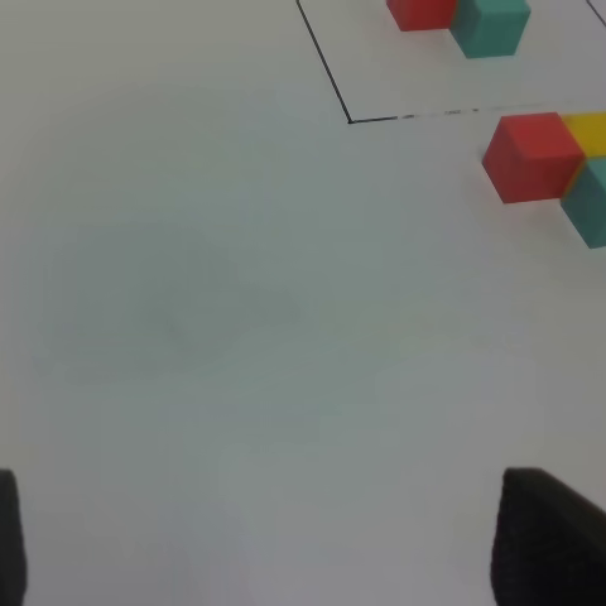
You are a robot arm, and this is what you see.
Question: Is the red block located at (532, 160) more than 5 in in width? (Y/N)
Answer: N

Question: Need depth of the yellow cube from the camera. Report lengths in inches. A rough figure will do. Tell me briefly.
Answer: 19 in, roughly.

Question: Where along the depth axis is the red block located at (532, 160), counting from the camera (inches)? A rough figure will do. Answer in a sentence.
Answer: I'd say 19 in.

